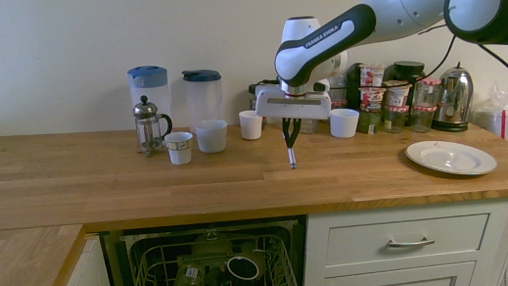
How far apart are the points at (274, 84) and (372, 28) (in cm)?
34.8
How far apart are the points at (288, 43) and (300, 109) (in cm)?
23.0
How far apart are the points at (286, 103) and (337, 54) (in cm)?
27.3
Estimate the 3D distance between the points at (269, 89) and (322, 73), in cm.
18.2
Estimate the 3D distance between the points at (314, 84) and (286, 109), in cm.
10.0
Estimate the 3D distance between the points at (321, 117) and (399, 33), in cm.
35.5
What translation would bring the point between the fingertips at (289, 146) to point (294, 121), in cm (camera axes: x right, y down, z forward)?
0.9, -6.2, -5.1
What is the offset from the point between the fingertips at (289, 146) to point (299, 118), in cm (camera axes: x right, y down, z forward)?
2.2, -7.2, -5.6
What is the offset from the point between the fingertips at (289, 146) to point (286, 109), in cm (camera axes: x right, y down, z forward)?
-1.3, -9.3, -7.6
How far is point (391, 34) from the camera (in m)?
0.711
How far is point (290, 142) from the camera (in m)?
1.097
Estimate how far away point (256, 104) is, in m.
1.021
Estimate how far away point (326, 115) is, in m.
1.031
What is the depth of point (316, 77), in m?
0.858
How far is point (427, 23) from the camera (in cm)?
67.7
